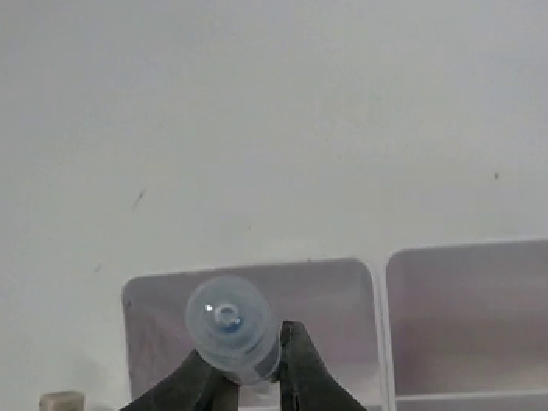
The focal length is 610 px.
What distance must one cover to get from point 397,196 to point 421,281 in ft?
0.508

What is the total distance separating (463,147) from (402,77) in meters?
0.067

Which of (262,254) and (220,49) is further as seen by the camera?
(220,49)

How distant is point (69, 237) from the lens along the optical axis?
404 mm

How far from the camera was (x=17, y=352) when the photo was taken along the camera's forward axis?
371 mm

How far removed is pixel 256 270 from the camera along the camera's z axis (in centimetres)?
22.1

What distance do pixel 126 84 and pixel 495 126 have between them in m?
0.260

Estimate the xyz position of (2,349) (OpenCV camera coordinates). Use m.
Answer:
(-0.169, 0.090, 0.374)

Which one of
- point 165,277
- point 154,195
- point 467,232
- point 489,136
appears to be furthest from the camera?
point 154,195

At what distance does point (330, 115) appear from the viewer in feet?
1.341

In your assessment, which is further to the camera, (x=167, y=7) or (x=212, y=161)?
(x=167, y=7)

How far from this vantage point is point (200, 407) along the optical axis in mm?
89

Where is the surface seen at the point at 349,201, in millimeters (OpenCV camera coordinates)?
(46, -2, 375)

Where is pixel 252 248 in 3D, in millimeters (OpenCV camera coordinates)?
(-13, 27, 373)

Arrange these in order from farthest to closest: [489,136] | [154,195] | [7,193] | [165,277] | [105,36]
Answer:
[105,36], [7,193], [154,195], [489,136], [165,277]

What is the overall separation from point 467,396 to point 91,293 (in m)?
0.255

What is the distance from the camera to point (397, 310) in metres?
0.237

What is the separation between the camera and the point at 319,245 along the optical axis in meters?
0.365

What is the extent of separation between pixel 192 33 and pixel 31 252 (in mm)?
199

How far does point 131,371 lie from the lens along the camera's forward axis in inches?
8.84

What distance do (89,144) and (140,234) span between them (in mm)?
88

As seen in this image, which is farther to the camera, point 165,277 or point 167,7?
point 167,7

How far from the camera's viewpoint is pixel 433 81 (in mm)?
405
